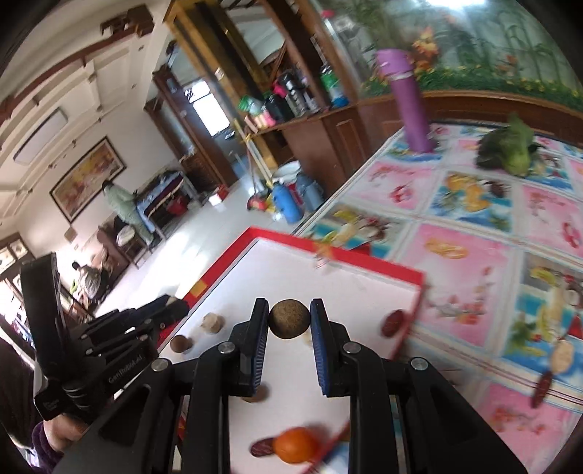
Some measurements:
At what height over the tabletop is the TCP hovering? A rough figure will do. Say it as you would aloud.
Ten centimetres.
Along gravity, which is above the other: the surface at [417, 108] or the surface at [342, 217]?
The surface at [417, 108].
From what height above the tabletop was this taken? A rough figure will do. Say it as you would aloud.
Twenty centimetres.
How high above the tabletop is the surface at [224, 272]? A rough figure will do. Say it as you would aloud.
Two centimetres.
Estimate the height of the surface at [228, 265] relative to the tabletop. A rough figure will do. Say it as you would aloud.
Two centimetres.
